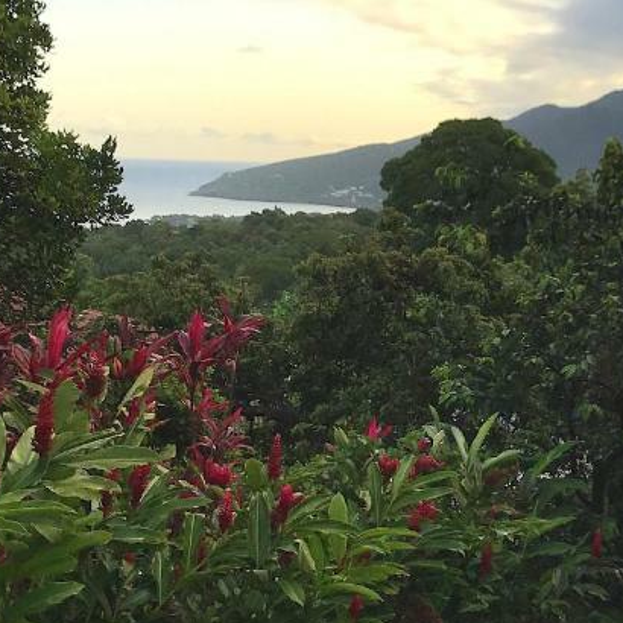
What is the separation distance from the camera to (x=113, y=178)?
10.4 meters

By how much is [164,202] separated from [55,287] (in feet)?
91.4

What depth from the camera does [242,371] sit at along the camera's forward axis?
11736mm

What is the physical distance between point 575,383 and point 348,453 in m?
2.13

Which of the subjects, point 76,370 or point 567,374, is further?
point 567,374

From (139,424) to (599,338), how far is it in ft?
12.2

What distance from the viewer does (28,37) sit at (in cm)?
1005

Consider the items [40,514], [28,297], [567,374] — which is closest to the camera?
[40,514]

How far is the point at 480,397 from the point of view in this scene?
848cm

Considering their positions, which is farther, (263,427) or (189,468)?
(263,427)

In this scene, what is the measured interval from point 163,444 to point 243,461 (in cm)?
241

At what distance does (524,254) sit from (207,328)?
3311mm

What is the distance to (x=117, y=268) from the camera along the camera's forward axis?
24.7 m

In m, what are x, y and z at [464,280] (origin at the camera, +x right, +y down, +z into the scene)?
(1.37, -0.28, 10.18)

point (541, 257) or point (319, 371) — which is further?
point (319, 371)

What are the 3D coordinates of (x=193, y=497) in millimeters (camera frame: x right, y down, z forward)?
(-534, 854, 5424)

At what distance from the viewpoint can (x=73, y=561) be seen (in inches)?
184

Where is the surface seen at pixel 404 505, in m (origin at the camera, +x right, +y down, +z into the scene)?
(0.51, 1.04, 6.20)

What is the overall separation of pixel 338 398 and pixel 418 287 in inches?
50.7

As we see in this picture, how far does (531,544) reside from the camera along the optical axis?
711cm

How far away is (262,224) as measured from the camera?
36.1 m

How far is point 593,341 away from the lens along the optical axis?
8105 millimetres

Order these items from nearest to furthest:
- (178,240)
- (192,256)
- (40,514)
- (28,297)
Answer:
(40,514) < (28,297) < (192,256) < (178,240)
